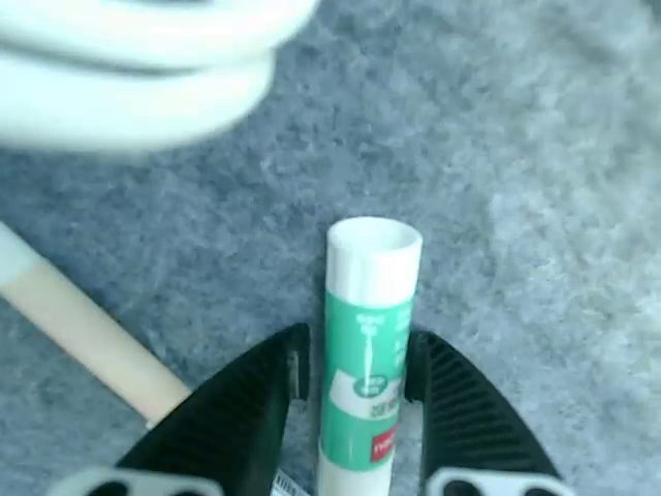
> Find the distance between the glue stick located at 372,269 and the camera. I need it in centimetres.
9.4
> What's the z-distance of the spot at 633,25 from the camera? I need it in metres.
0.087
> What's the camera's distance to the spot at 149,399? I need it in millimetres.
121
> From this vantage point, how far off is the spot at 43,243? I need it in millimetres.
109
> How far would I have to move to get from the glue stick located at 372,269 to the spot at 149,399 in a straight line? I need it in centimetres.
7.2
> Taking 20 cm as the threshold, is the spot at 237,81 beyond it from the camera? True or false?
false
